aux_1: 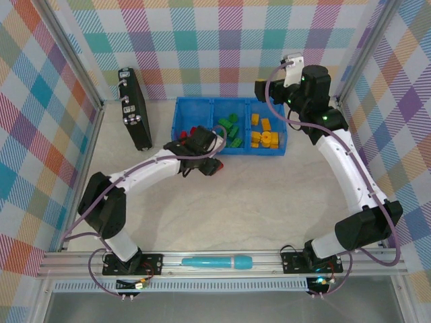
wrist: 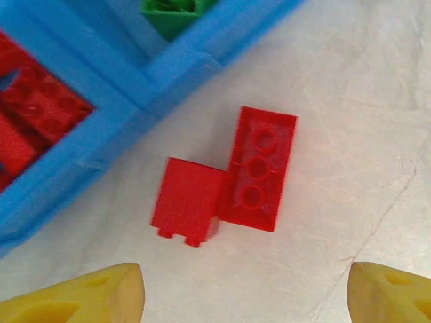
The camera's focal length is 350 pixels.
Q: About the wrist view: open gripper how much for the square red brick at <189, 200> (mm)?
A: It measures about 33 millimeters.
